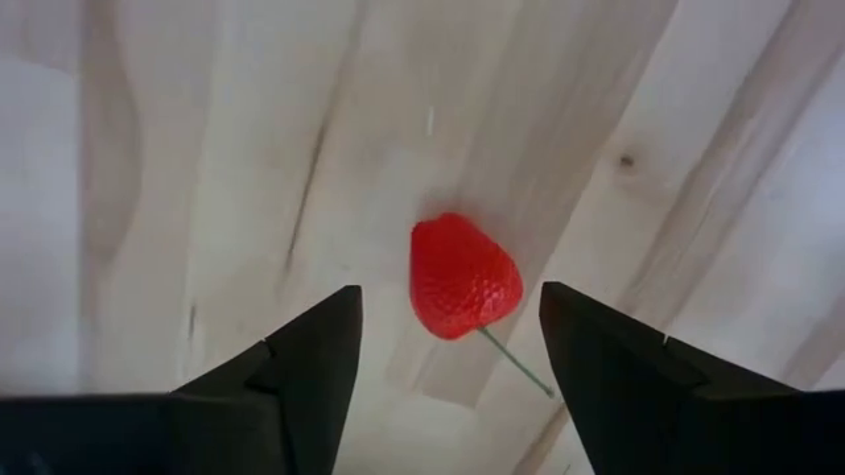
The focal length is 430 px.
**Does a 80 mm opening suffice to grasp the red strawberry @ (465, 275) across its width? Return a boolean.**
true

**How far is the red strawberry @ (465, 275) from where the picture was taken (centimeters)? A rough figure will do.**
around 13 cm

